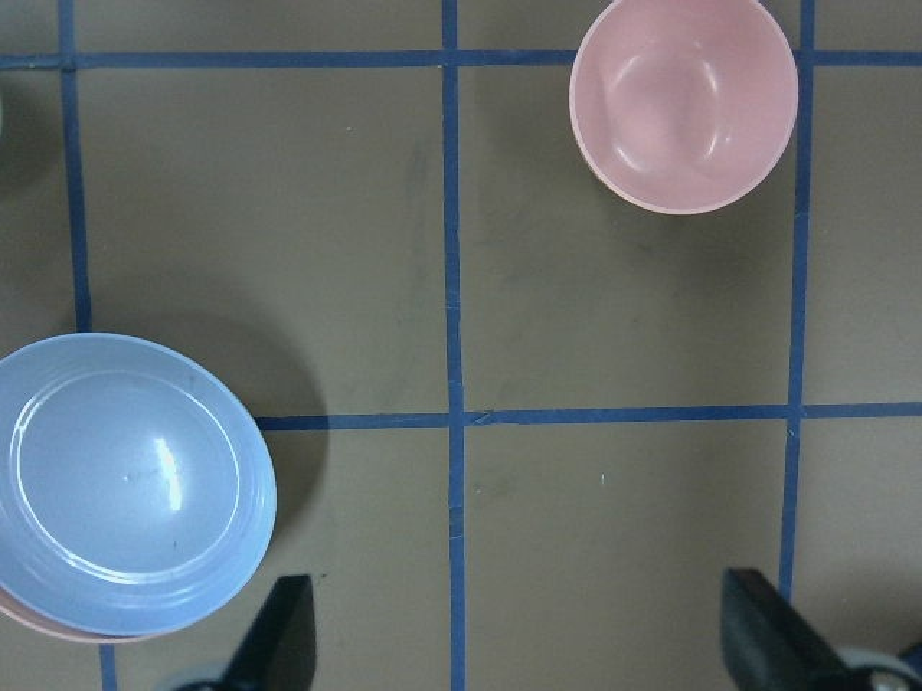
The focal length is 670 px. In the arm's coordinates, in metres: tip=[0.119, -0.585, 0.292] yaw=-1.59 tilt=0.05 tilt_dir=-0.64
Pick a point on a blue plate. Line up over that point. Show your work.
Blue plate: pixel (139, 481)
Going straight down, the gripper lands at: (470, 407)
Gap right in the picture: about -0.226 m
Gap up in the picture: about -0.046 m
Picture right, in the arm's axes = (cos(yaw), sin(yaw)) = (cos(-1.59), sin(-1.59)) = (-0.019, -1.000)
Picture up, in the arm's axes = (-sin(yaw), cos(yaw)) = (1.000, -0.019)
Move = gap right * picture right + gap up * picture up = -0.226 * (-0.019, -1.000) + (-0.046) * (1.000, -0.019) = (-0.042, 0.227) m
Target = tip + move = (0.119, -0.585) + (-0.042, 0.227) = (0.077, -0.358) m
Distance to move = sqrt((-0.042)^2 + 0.227^2) = 0.231 m
Lined up before the move (within 0.02 m)? 0.231 >= 0.02, so no
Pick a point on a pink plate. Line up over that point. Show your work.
Pink plate: pixel (683, 85)
Going straight down, the gripper lands at: (470, 407)
Gap right in the picture: about 0.144 m
Gap up in the picture: about 0.214 m
Picture right, in the arm's axes = (cos(yaw), sin(yaw)) = (cos(-1.59), sin(-1.59)) = (-0.019, -1.000)
Picture up, in the arm's axes = (-sin(yaw), cos(yaw)) = (1.000, -0.019)
Move = gap right * picture right + gap up * picture up = 0.144 * (-0.019, -1.000) + 0.214 * (1.000, -0.019) = (0.211, -0.148) m
Target = tip + move = (0.119, -0.585) + (0.211, -0.148) = (0.330, -0.733) m
Distance to move = sqrt(0.211^2 + (-0.148)^2) = 0.258 m
Lined up before the move (within 0.02 m)? 0.258 >= 0.02, so no
